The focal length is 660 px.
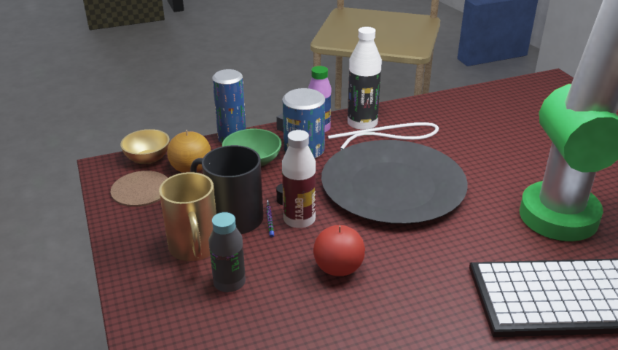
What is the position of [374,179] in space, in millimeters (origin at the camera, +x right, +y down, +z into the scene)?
(112, 7, 1132)

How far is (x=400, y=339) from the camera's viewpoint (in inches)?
33.26

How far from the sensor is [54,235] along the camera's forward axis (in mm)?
2249

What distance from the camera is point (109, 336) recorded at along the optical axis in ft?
2.790

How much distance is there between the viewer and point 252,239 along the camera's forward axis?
1008mm

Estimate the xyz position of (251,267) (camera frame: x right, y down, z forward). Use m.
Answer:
(-0.082, 0.134, 0.956)

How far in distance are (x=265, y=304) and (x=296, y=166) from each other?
0.204m

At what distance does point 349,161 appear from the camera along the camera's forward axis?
3.816ft

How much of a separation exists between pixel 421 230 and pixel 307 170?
205 mm

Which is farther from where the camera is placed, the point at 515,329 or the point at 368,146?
the point at 368,146

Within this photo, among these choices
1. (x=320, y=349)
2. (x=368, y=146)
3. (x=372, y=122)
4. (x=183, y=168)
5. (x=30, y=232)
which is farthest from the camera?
(x=30, y=232)

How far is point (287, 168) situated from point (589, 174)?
1.434 ft

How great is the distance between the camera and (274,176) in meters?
1.145

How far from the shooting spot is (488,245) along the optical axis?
3.264 ft

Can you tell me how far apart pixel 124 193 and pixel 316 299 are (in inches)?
15.61

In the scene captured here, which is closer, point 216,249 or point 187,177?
point 216,249

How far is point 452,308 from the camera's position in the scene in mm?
889
